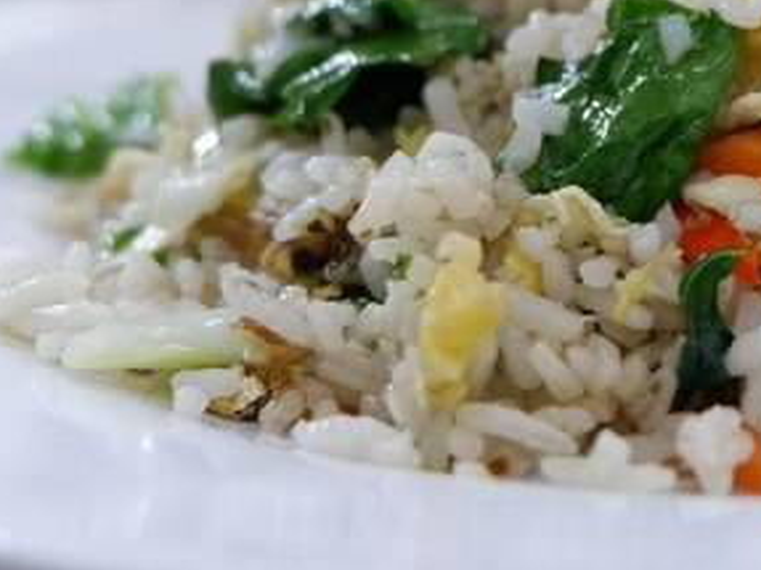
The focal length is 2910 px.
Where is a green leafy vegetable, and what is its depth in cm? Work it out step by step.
Position in the image: (346, 59)
Endpoints: (210, 99), (478, 19)
Apparent size = √((478 - 210)² + (99 - 19)²) = 280 px
True size ≈ 4.0 cm
Depth = focal length · true size / apparent size = 2910 · 4.0 / 280 = 41.6 cm
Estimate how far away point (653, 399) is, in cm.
37.0
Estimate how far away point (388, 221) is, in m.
0.38
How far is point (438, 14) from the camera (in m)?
0.42
